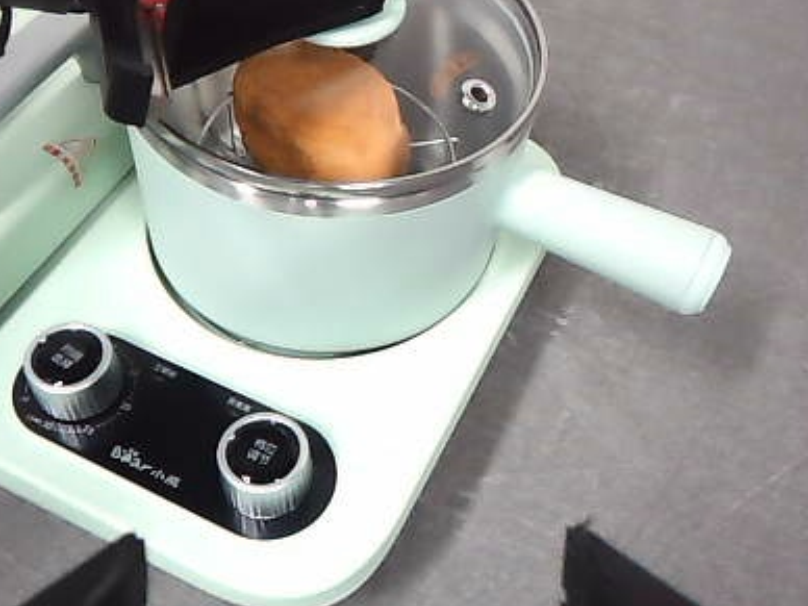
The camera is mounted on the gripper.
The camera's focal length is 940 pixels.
The fingertips would draw even with the orange-brown potato at <317, 109> after a forward move of 24.4 cm.
Counting only the direction the gripper points, the lid at <465, 57> is ahead of the jaw tips by 28.6 cm.
The side of the gripper that the orange-brown potato at <317, 109> is on is the left.
Aligning the claw with the lid at <465, 57> in the gripper frame takes 4.6 cm to the right and 4.0 cm up.
